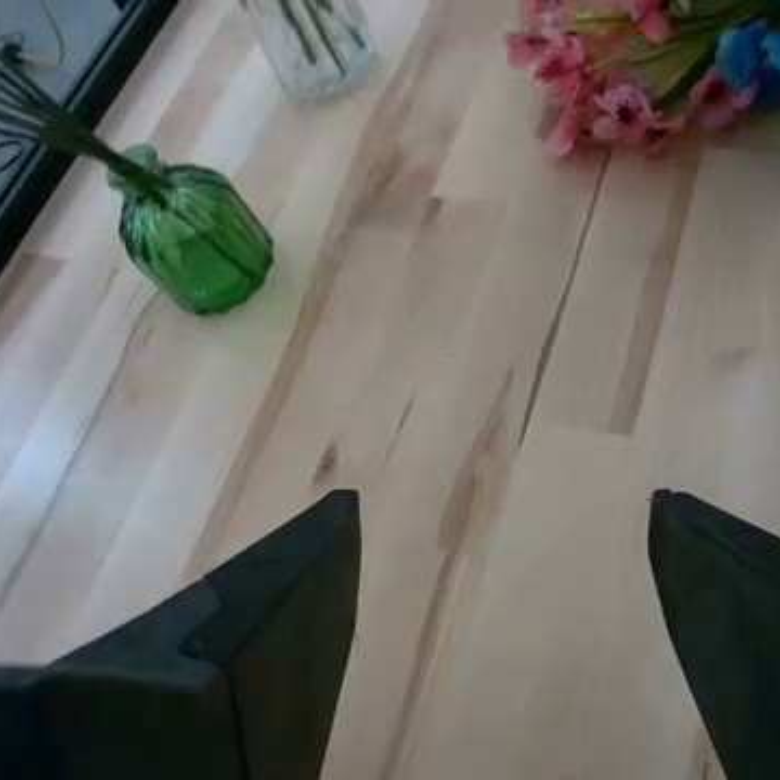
The green vase is located 11.2 inches from the end effector's fingertips.
